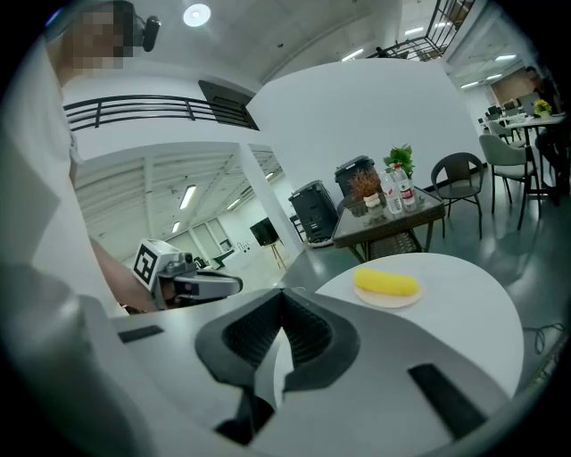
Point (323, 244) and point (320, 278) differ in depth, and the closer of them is point (320, 278).
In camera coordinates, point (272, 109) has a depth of 249 cm.
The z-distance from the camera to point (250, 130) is 267 cm.
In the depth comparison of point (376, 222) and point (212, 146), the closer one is point (376, 222).
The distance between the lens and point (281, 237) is 261 cm.
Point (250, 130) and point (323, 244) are 290 cm apart.
